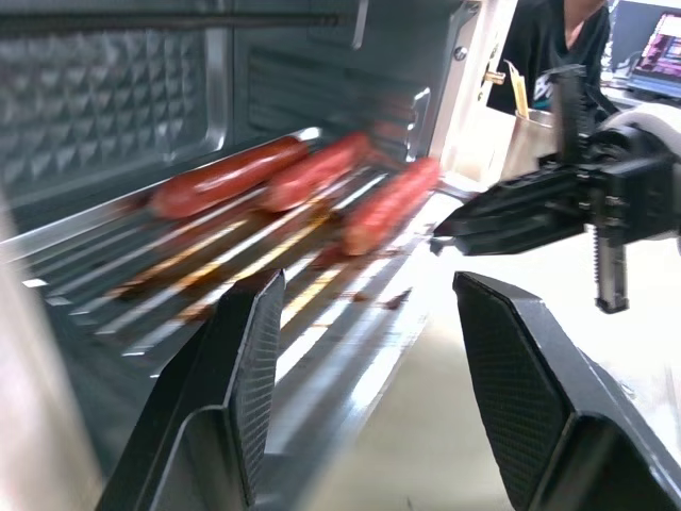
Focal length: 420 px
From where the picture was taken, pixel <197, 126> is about 319 millimeters away.
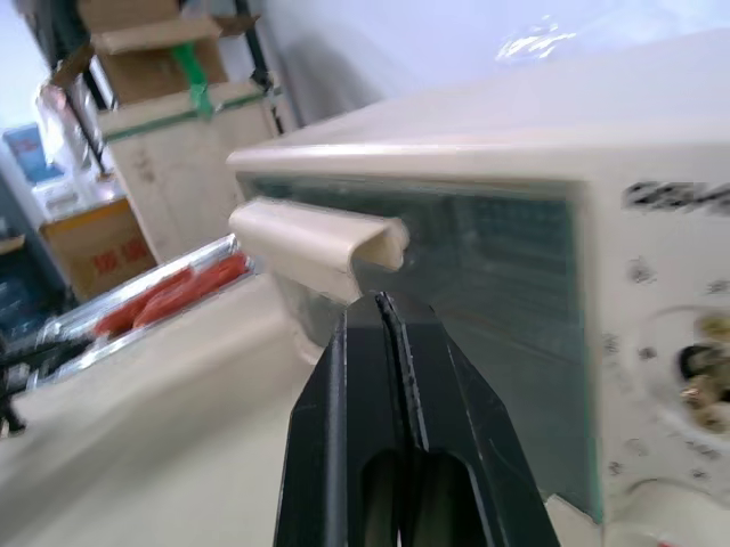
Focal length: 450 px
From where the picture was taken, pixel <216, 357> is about 490 millimeters away.
